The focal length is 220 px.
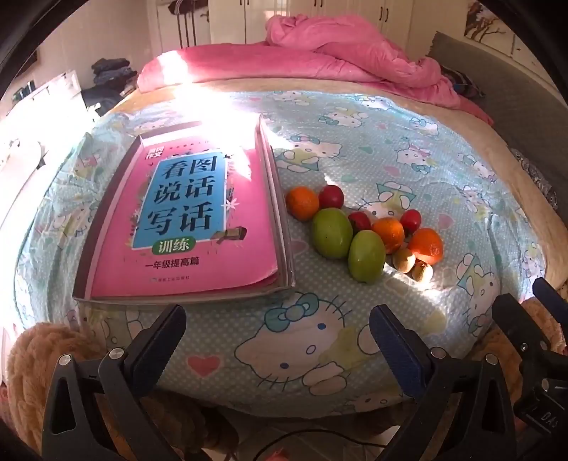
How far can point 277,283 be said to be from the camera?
0.602 ft

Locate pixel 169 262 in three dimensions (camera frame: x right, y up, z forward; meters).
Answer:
(-0.111, -0.020, 0.199)

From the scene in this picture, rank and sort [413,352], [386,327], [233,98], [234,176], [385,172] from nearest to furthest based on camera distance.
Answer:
[413,352] → [386,327] → [234,176] → [385,172] → [233,98]

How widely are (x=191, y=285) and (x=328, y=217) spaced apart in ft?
0.48

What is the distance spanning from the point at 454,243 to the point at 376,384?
7.92 inches

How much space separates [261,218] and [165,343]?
6.79 inches

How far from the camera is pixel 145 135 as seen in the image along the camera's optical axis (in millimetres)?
302

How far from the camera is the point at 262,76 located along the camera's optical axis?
1.943 feet

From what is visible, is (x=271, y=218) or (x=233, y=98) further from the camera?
(x=233, y=98)

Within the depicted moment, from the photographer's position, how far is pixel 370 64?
510 mm

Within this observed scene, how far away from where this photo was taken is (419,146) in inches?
14.29

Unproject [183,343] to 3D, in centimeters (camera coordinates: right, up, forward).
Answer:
(-8.7, -9.0, 16.9)

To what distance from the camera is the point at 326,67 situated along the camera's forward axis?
580 mm

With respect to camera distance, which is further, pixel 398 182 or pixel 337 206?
pixel 398 182

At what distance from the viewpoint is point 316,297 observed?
195mm

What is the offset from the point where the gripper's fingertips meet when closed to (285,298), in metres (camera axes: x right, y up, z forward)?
(0.005, -0.016, 0.065)

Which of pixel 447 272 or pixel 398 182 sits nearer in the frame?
pixel 447 272

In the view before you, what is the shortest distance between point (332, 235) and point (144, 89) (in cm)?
92.0

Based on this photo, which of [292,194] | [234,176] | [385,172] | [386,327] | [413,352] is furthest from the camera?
[385,172]

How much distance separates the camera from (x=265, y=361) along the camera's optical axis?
167mm

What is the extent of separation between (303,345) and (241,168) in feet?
0.75

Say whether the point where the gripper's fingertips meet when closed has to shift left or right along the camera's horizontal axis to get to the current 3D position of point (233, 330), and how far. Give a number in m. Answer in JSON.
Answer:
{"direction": "left", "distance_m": 0.040}

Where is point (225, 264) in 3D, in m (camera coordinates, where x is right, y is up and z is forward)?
(-0.050, -0.020, 0.199)

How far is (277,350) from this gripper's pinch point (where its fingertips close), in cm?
6.9

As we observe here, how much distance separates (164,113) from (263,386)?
22.35 inches

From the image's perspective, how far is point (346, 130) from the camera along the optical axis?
373mm

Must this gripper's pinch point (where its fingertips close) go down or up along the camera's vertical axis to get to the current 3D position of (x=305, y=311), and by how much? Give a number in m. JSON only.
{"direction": "down", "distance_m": 0.027}
